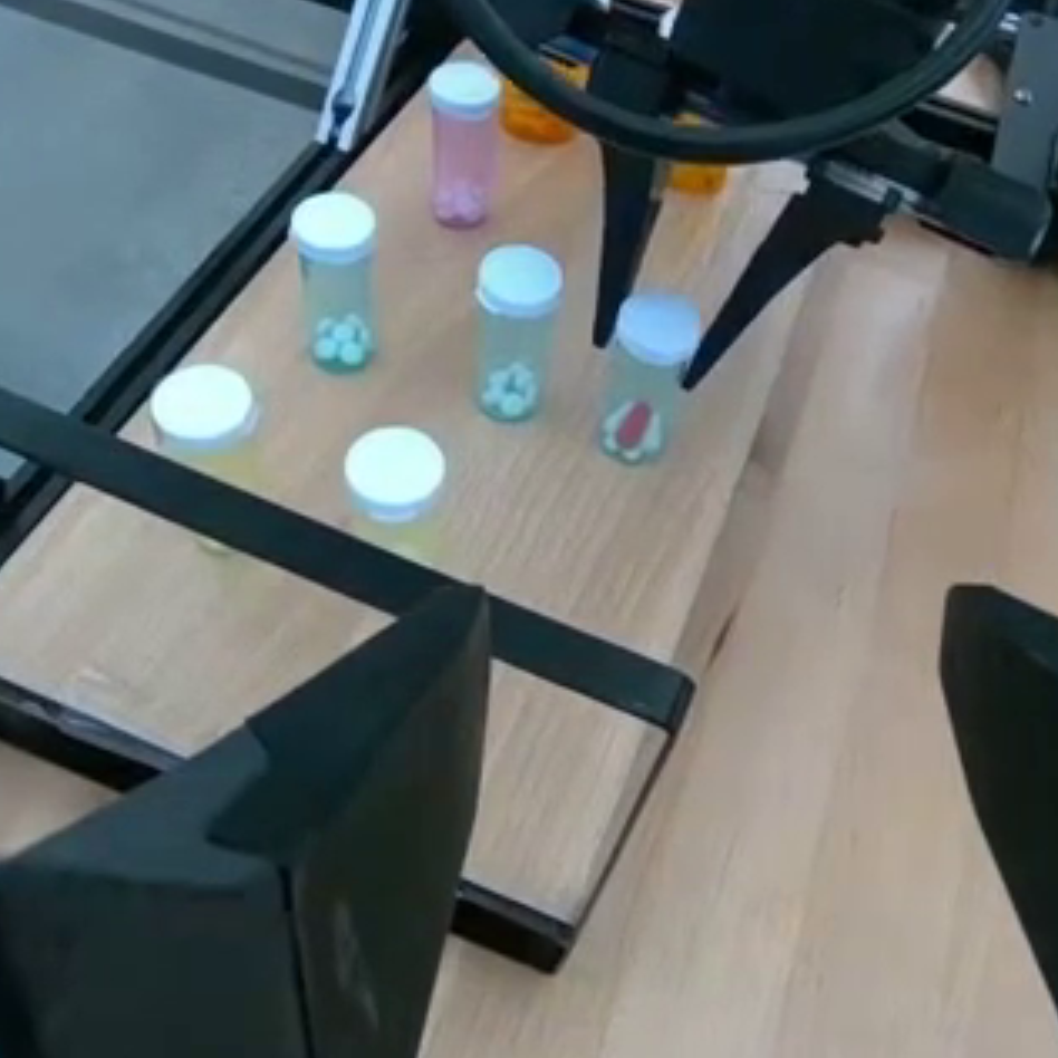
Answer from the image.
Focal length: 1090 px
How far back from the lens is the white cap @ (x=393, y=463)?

292 mm.

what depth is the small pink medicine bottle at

397 mm.

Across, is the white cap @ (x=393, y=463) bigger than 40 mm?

No.

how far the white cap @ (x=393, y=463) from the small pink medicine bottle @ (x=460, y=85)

174 mm.

